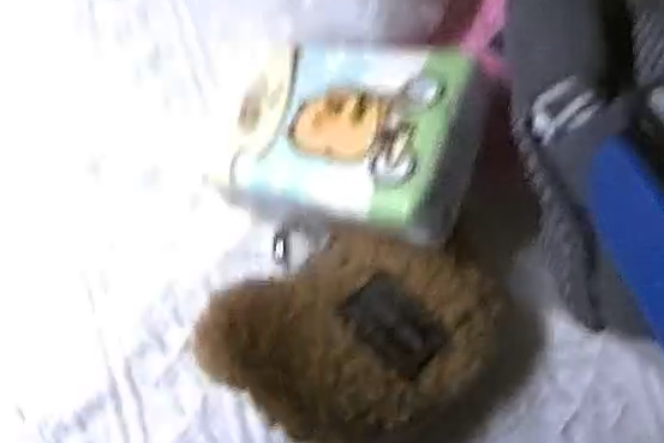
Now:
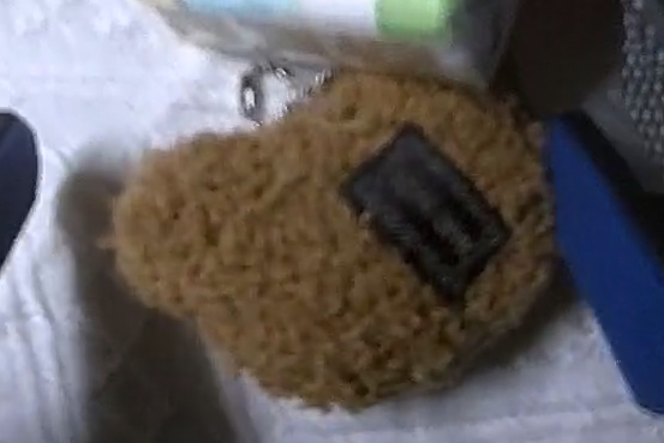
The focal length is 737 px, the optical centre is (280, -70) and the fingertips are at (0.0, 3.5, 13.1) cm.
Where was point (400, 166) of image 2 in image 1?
[374, 295]
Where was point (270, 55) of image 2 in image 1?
[294, 220]
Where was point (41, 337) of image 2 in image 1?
[130, 410]
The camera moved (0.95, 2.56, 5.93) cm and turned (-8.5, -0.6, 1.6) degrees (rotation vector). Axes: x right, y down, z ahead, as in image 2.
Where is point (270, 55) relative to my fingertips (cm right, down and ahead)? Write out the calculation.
Same point in image 1: (294, 220)
Lens distortion: too large to triangulate
Estimated depth ≈ 13.0 cm
Right of the camera = (x - centre x) × depth / focal length = (270 - 280) × 13.0 / 737 = -0.2 cm
Down from the camera = (y - centre y) × depth / focal length = (55 - (-70)) × 13.0 / 737 = 2.2 cm
From the fingertips = (right, down, depth) - fingertips = (-0.2, 2.2, 13.0) - (0.0, 3.5, 13.1) = (-0.2, -1.3, -0.1) cm
Between the fingers? maybe
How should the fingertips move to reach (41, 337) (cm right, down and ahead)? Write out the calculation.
Same point in image 1: (130, 410)
Lens distortion: large, but it mostly cancels out here
With the camera's turn undone = (130, 410) rotated by (8.5, 0.6, -1.6) degrees = (160, 270)
Disparity in x = 160 - 41 = 119 px
Pixels from centre = 160 - 280 = -120 px
Depth = (focal length × move right - pixels from centre × move ahead) / disparity = (737 × 0.95 - (-120) × 5.93) / 119 = (700.15 - (-711.6)) / 119 = 1411.75 / 119 = 11.9 cm
Right of the camera ≈ -4.5 cm
Down from the camera ≈ 7.8 cm
From the fingertips = (right, down, depth) - fingertips = (-4.5, 7.8, 11.9) - (0.0, 3.5, 13.1) = (-4.5, 4.3, -1.2) cm
Between the fingers? no
